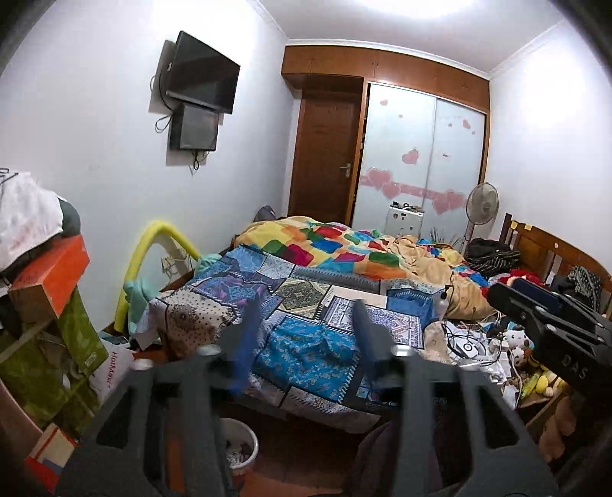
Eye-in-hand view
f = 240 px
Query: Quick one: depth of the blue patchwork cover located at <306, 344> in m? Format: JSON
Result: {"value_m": 0.6}
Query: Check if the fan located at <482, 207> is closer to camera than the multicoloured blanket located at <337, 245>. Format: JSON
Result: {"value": false}
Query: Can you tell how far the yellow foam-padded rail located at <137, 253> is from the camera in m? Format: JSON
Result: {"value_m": 1.0}
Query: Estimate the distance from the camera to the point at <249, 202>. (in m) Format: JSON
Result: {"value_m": 2.4}
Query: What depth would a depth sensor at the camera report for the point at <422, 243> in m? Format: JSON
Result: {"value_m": 1.6}
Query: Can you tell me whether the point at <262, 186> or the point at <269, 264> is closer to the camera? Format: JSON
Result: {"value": "point at <269, 264>"}
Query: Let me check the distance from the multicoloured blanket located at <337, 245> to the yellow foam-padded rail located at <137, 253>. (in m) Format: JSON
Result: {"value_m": 1.1}
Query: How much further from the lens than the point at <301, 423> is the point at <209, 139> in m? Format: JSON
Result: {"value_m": 0.6}
